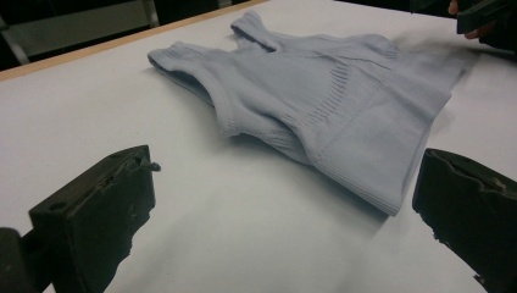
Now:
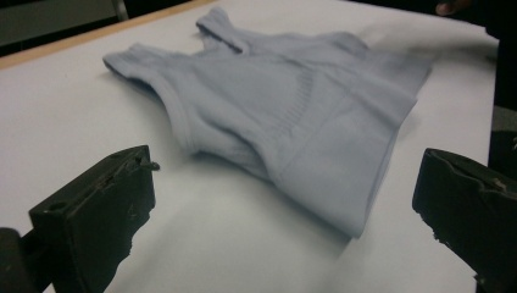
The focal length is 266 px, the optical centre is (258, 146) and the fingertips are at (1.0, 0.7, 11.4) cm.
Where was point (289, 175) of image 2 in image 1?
[327, 155]
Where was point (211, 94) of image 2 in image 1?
[251, 84]
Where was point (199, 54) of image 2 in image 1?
[235, 51]
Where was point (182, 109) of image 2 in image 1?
[225, 95]
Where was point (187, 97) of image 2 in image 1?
[229, 85]
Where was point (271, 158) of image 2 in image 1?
[309, 139]
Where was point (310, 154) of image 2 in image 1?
[346, 139]
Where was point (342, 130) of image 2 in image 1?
[376, 119]
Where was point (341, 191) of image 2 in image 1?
[377, 173]
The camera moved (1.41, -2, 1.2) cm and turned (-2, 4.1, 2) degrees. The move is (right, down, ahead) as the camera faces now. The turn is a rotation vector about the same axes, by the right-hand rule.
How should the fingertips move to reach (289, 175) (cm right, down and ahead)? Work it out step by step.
In image 1: (327, 155)
Lens distortion: small
Without the rotation = (327, 155) rotated by (2, -4.1, -2) degrees = (307, 144)
Parallax in y = 144 - 175 = -31 px
Pixels from centre = 144 - 146 = -2 px
Depth = (focal length * move down - pixels from centre * move ahead) / parallax = (266 * (-2) - (-2) * 1.2) / (-31) = (-532 - (-2.4)) / (-31) = -529.6 / (-31) = 17.1 cm
Right of the camera = (x - centre x) * depth / focal length = (289 - 258) * 17.1 / 266 = 2.0 cm
Down from the camera = (y - centre y) * depth / focal length = (175 - 146) * 17.1 / 266 = 1.9 cm
From the fingertips = (right, down, depth) - fingertips = (2.0, 1.9, 17.1) - (1.0, 0.7, 11.4) = (1.0, 1.2, 5.7) cm
Between the fingers? no
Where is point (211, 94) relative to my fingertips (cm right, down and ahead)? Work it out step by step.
In image 1: (251, 84)
Lens distortion: small
Without the rotation = (251, 84) rotated by (2, -4.1, -2) degrees = (229, 74)
Parallax in y = 74 - 94 = -20 px
Pixels from centre = 74 - 146 = -72 px
Depth = (focal length * move down - pixels from centre * move ahead) / parallax = (266 * (-2) - (-72) * 1.2) / (-20) = (-532 - (-86.4)) / (-20) = -445.6 / (-20) = 22.3 cm
Right of the camera = (x - centre x) * depth / focal length = (211 - 258) * 22.3 / 266 = -3.9 cm
Down from the camera = (y - centre y) * depth / focal length = (94 - 146) * 22.3 / 266 = -4.4 cm
From the fingertips = (right, down, depth) - fingertips = (-3.9, -4.4, 22.3) - (1.0, 0.7, 11.4) = (-4.9, -5.1, 10.9) cm
Between the fingers? no
